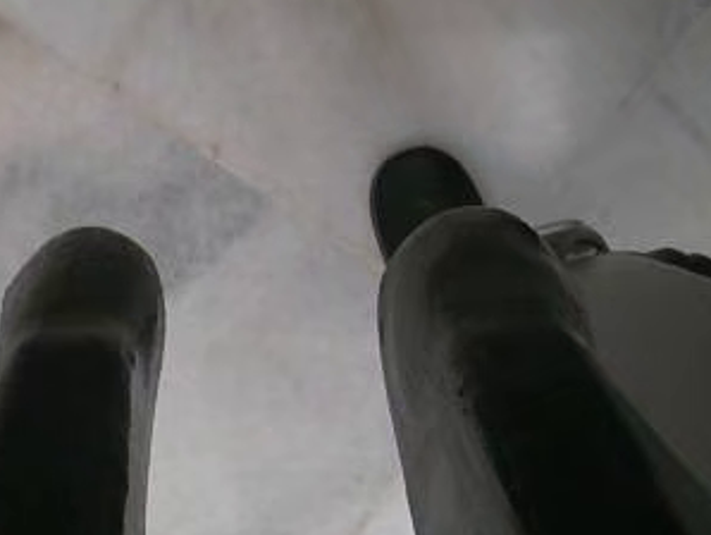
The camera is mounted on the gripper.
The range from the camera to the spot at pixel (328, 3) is 23.3 in.
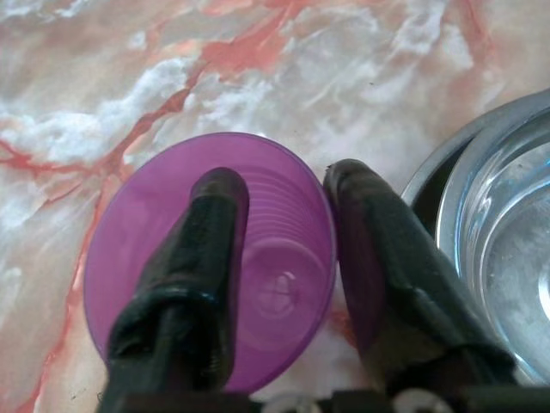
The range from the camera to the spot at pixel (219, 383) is 3.0 in.
